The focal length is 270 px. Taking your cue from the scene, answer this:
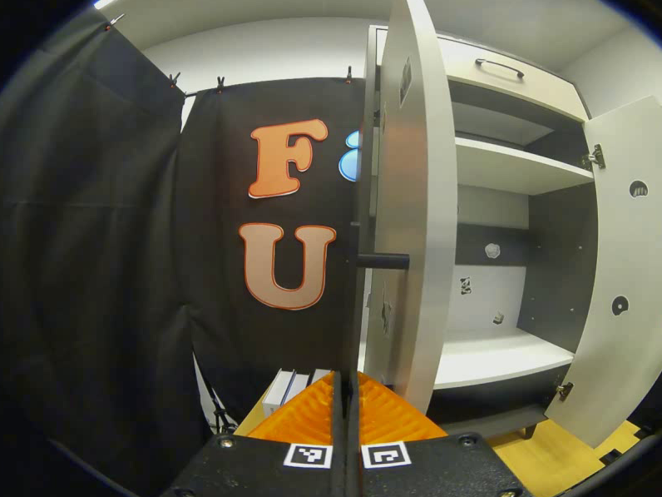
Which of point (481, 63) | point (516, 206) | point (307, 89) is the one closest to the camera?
point (481, 63)

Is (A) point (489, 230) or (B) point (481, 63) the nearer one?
(B) point (481, 63)

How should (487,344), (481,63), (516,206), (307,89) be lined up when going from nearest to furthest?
1. (481,63)
2. (487,344)
3. (516,206)
4. (307,89)

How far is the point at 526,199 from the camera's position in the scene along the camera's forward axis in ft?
0.515

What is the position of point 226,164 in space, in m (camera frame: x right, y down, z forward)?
(-0.096, -0.086, 0.219)

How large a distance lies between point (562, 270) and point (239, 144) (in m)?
0.276

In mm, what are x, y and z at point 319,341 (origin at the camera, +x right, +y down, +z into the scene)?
(-11, 95, 227)

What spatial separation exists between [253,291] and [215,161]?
137mm

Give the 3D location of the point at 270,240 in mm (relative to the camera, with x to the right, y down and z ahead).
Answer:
(-51, -8, 219)

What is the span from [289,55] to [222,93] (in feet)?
0.317

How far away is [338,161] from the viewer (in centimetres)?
21.9

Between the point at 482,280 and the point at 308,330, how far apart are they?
15.2 cm

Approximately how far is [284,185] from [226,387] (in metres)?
0.238

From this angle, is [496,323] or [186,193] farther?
[186,193]

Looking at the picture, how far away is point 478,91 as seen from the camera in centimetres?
8.8

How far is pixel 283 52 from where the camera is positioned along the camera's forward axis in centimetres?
22.7

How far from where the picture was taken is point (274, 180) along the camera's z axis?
217 millimetres

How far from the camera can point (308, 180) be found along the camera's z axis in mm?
219

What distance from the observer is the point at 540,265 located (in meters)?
0.140

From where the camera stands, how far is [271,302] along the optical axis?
222mm

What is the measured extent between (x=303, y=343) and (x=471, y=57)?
26.3cm

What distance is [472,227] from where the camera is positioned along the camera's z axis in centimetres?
16.1

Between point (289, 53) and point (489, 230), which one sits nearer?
point (489, 230)
